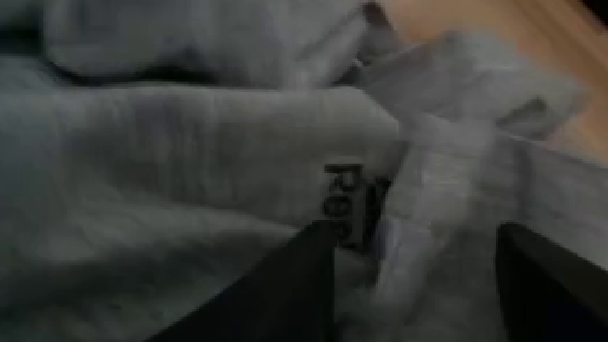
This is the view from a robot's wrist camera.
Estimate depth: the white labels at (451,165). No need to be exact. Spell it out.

one hundred twenty-four millimetres

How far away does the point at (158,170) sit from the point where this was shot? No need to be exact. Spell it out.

one hundred twelve millimetres

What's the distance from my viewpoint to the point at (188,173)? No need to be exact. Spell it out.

one hundred thirteen millimetres

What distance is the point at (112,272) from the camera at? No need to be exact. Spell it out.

one hundred nine millimetres

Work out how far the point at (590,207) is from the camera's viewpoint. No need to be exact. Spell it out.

one hundred twenty millimetres

